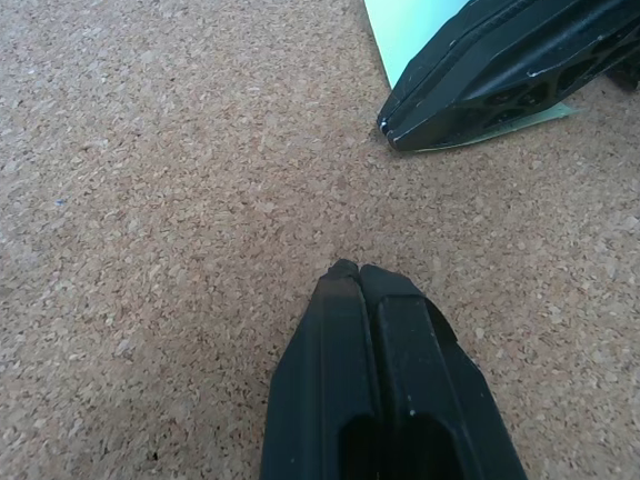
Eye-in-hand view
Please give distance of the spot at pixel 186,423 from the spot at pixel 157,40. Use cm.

12.5 centimetres.

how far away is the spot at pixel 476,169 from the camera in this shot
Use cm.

12.1 centimetres.

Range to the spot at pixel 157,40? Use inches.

5.9 inches.

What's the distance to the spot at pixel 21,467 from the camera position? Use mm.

87 millimetres.

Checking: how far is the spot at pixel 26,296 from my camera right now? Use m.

0.104 metres.

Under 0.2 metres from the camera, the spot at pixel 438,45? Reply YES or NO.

YES.

